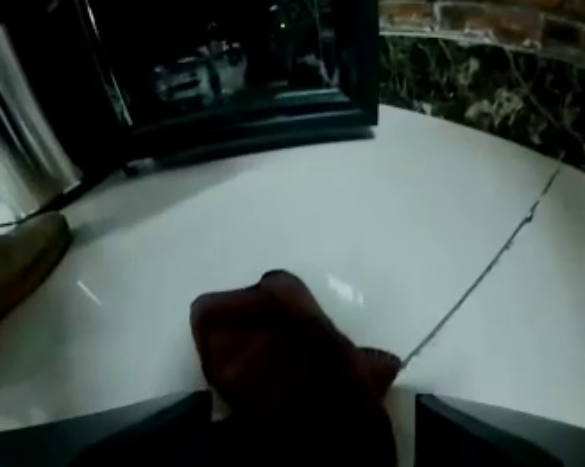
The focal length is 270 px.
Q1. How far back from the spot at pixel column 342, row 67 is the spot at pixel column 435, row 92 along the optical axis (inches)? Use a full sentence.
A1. Seen from the camera, the spot at pixel column 435, row 92 lies further off than the spot at pixel column 342, row 67 by about 2.8 inches.

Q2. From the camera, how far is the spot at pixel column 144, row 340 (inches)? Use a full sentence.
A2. The spot at pixel column 144, row 340 sits 6.4 inches from the camera.

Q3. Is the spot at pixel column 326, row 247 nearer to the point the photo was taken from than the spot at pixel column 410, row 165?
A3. Yes.

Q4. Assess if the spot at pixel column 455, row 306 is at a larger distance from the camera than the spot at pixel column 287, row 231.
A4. No.

